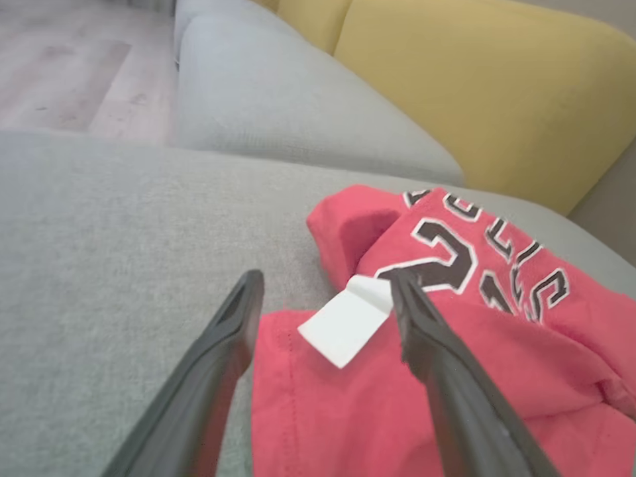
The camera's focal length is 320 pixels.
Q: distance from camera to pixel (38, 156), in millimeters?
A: Pixel (38, 156) sits about 237 mm away.
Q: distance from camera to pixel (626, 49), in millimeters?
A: Pixel (626, 49) sits about 557 mm away.
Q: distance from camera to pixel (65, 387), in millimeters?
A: Pixel (65, 387) sits about 122 mm away.
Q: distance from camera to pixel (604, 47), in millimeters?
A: Pixel (604, 47) sits about 558 mm away.
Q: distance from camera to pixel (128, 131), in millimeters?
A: Pixel (128, 131) sits about 1070 mm away.
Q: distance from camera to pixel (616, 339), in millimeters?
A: Pixel (616, 339) sits about 209 mm away.
